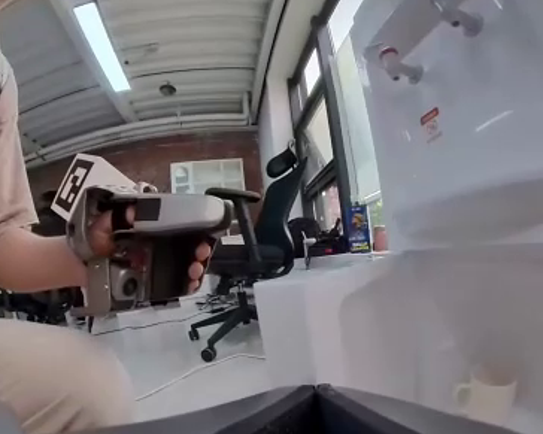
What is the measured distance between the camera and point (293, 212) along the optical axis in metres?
2.488

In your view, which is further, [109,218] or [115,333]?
[115,333]

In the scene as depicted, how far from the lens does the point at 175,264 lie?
223mm

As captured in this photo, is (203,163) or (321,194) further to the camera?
(203,163)

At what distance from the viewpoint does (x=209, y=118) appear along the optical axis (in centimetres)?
331.5

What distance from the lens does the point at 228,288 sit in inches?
47.38

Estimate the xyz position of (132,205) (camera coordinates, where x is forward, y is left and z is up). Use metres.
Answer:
(0.194, 0.122, 0.015)

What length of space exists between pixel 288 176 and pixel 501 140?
4.304ft

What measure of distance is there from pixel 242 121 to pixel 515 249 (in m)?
3.717

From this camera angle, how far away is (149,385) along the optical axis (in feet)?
2.392

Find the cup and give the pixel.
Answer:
(485,395)

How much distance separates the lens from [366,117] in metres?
1.385

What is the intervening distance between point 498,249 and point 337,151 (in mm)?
1575

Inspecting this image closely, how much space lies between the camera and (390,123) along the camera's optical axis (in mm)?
322

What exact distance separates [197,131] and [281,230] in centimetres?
303.9

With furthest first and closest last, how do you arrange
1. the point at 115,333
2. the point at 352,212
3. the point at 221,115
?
the point at 221,115
the point at 115,333
the point at 352,212

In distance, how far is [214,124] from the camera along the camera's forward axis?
137.05 inches

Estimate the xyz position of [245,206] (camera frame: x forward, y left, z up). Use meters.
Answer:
(1.039, 0.116, 0.047)

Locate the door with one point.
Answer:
(334, 322)
